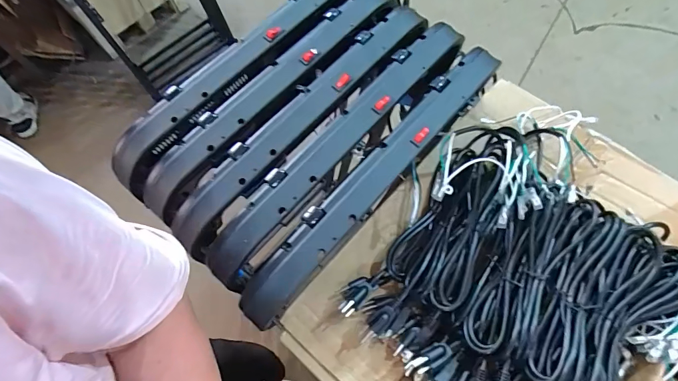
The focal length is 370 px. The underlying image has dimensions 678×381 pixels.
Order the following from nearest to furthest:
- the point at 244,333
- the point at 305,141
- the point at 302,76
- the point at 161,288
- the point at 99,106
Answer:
the point at 161,288, the point at 305,141, the point at 302,76, the point at 244,333, the point at 99,106

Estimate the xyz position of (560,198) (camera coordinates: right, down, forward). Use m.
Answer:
(0.281, 0.010, 0.473)

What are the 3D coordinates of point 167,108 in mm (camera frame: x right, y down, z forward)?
(-222, -106, 483)

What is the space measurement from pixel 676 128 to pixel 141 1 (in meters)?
2.666

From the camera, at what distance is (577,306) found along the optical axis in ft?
1.430

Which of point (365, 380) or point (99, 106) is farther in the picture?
point (99, 106)

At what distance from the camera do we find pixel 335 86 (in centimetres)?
48.4

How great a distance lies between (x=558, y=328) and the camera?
0.438 metres

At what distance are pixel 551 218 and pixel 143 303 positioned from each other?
479 millimetres

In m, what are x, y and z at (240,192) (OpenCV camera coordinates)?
(-0.115, 0.003, 0.439)

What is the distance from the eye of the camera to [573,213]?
0.490 m

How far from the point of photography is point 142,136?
49.5 centimetres

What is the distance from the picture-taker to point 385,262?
0.529 metres

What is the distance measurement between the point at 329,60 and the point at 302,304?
0.334m

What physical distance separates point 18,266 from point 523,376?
19.12 inches

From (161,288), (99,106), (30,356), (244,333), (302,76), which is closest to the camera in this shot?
(30,356)

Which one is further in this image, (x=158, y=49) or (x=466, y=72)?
(x=158, y=49)

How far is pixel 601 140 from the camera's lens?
1.921 ft

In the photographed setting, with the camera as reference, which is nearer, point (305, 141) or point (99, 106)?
point (305, 141)

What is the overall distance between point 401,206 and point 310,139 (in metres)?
0.190

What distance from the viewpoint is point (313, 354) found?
48.1 centimetres

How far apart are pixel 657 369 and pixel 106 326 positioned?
1.823 ft

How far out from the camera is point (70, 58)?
193.4 cm
